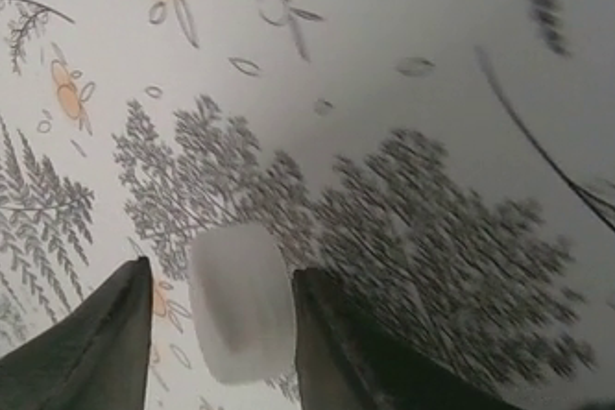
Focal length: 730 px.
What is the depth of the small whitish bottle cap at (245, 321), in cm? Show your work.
Actual span ≈ 3.4 cm
Edges: (229, 225), (255, 380)
Span in the image = √((255 − 229)² + (380 − 225)²) = 157 px
Depth = focal length × actual span ÷ span in the image = 730 × 3.4 ÷ 157 = 15.8 cm
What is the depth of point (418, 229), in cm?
12.2
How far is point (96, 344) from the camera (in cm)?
9.8
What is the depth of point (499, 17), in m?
0.097
